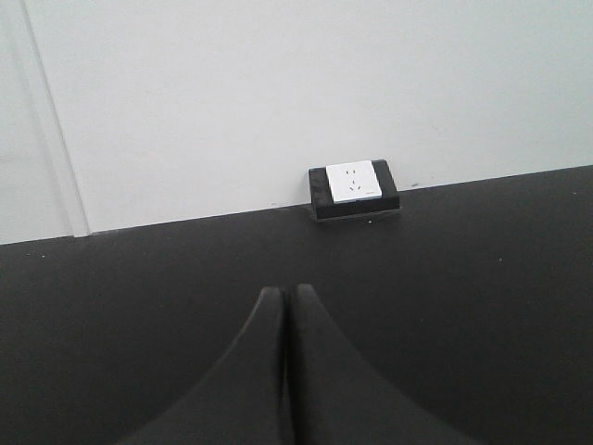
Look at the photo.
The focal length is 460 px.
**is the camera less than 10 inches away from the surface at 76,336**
No

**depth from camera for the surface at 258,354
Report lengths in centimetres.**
~8.7 centimetres

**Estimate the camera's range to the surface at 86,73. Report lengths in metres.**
~0.776 metres

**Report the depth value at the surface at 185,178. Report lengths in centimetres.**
~84.9 centimetres

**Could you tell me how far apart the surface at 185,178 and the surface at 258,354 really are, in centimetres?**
~78.5 centimetres

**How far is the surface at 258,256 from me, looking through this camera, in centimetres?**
~68.9 centimetres

